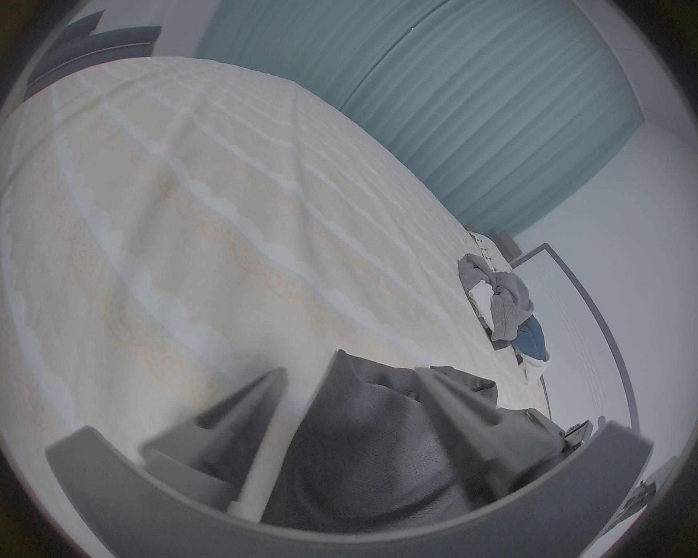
is the spot at (233,356) further away than 60 millimetres from cam
True or false? True.
closer to camera: the spot at (241,268) or the spot at (442,138)? The spot at (241,268).
Between the spot at (321,241) and the spot at (416,273), which is at greater depth? The spot at (416,273).
Compute the norm of the vector from the spot at (321,241) to the spot at (416,273). Give it in mm. A rough figure will do. Spell it out. One hundred fifty-one millimetres.
closer one? the spot at (404,330) / the spot at (287,364) The spot at (287,364).
The spot at (442,138) from the spot at (233,356), distance in mm? A rough figure will do. Spell it out. One thousand five hundred thirty millimetres.
In three-dimensional space, how far apart are the spot at (241,268) and the spot at (404,330) in mm? A rough figure will do. Spell it out. One hundred forty-seven millimetres.
